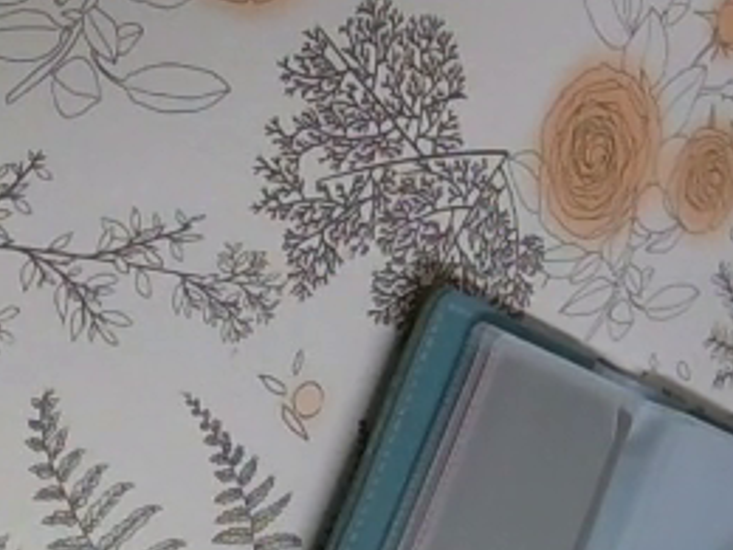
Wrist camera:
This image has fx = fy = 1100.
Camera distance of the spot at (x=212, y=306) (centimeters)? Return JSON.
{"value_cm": 19.8}
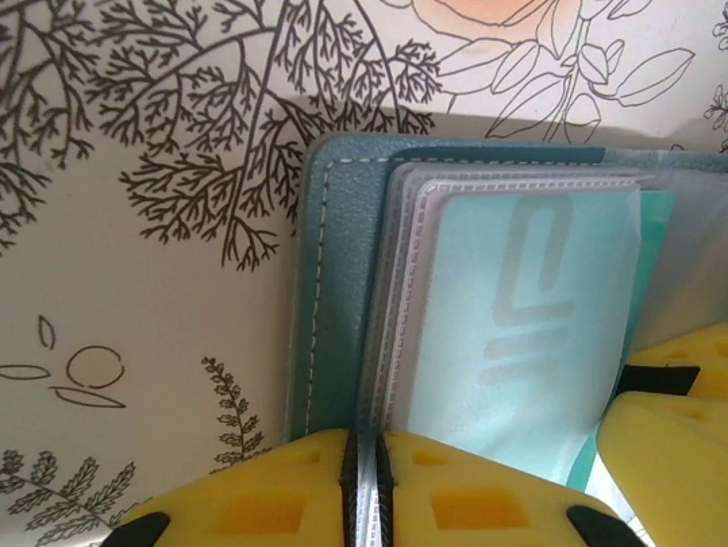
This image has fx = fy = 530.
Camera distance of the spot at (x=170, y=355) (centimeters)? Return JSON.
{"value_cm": 7.9}
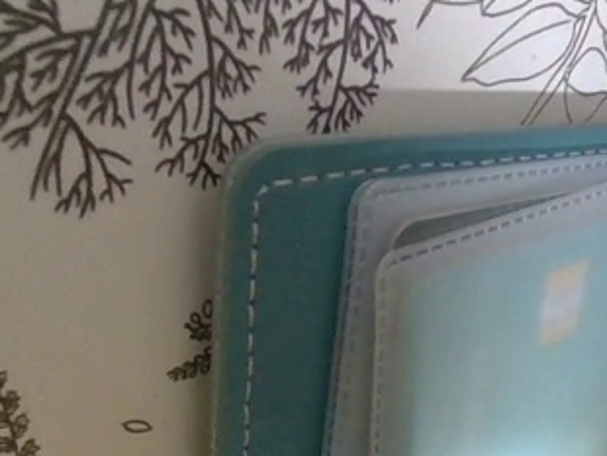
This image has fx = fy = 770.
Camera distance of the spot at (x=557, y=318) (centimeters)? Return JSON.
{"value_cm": 9.8}
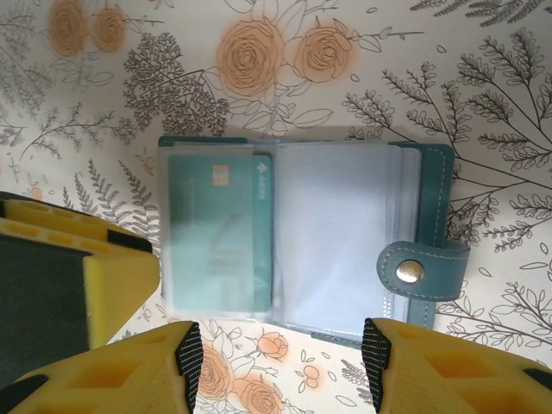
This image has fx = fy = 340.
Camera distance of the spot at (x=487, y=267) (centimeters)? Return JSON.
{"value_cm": 14.6}
